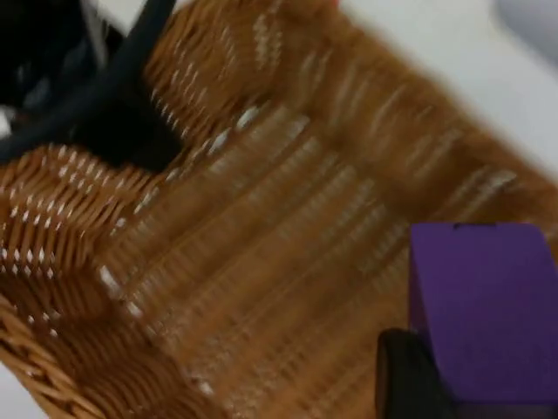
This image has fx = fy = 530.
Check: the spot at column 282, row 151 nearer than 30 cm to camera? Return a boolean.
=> false
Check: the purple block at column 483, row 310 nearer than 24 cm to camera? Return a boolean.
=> true
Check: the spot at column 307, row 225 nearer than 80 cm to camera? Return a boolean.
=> true
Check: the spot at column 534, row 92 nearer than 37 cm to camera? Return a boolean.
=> false
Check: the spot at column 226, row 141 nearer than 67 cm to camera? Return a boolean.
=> true
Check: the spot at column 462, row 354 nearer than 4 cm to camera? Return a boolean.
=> false
